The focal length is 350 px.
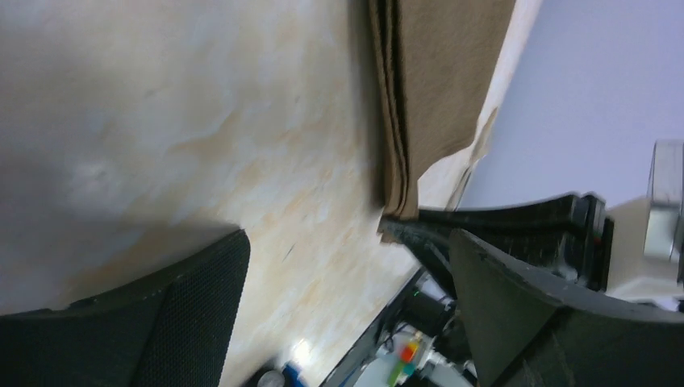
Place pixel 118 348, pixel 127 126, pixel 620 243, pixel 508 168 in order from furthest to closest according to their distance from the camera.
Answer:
pixel 508 168
pixel 620 243
pixel 127 126
pixel 118 348

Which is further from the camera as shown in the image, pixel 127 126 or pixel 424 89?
pixel 424 89

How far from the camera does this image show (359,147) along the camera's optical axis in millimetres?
214

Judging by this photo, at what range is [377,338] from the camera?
1.686ft

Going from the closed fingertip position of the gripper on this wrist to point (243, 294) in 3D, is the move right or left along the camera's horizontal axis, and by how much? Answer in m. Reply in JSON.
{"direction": "left", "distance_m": 0.051}

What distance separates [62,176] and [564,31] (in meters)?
0.74

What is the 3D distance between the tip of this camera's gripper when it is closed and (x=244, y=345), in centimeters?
9.8

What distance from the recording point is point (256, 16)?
0.361 ft

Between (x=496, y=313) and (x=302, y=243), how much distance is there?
0.12 meters

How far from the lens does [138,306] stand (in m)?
0.07

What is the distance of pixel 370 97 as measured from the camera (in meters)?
0.20

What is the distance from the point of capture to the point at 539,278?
93 millimetres

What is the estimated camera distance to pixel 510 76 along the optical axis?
0.61m

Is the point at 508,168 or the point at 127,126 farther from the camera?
the point at 508,168

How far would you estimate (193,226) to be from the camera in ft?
0.41

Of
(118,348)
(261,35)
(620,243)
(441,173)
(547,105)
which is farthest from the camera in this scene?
(547,105)

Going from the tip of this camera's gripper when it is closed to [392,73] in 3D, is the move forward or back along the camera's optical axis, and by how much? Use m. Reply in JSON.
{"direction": "forward", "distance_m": 0.042}

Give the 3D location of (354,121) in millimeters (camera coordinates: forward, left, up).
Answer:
(194, -4, 40)

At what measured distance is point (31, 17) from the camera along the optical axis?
0.07 metres

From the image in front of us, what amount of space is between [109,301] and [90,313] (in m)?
0.01

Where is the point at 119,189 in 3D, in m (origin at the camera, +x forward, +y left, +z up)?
(0.096, 0.063, 0.001)

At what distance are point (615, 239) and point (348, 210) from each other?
0.15m

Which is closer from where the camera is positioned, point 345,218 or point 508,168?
point 345,218

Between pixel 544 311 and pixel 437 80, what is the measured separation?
208 millimetres

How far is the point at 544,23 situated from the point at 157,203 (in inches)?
28.37

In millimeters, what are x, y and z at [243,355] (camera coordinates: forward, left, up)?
(197, 60, -92)

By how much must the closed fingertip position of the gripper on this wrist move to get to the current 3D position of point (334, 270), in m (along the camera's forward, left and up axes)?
(0.116, 0.010, -0.039)
